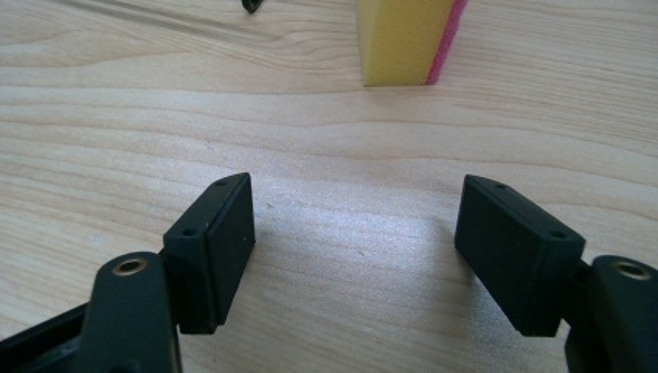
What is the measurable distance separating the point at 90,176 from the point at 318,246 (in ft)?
0.278

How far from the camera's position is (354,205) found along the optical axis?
0.113 metres

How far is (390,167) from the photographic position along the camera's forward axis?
12.0 centimetres

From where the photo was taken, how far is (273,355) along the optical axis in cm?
9.2

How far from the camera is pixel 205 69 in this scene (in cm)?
14.3

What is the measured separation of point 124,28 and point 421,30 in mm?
134

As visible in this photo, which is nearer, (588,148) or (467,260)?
(467,260)

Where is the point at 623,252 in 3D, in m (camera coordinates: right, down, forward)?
(0.094, 0.021, 0.107)

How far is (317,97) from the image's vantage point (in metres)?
0.136

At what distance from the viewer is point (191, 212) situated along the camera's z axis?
0.073 meters

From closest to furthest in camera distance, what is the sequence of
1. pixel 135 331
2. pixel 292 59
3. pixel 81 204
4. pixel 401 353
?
pixel 135 331 < pixel 401 353 < pixel 81 204 < pixel 292 59

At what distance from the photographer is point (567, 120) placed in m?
0.131

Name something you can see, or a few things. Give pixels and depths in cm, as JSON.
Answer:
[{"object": "sponge", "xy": [404, 39], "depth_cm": 11.7}]

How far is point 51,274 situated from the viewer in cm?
10.2

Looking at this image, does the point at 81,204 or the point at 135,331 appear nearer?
the point at 135,331

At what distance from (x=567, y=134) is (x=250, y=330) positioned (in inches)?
5.22

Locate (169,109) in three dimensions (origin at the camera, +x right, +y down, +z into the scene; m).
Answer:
(-0.062, -0.030, 0.132)

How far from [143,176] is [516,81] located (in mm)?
151
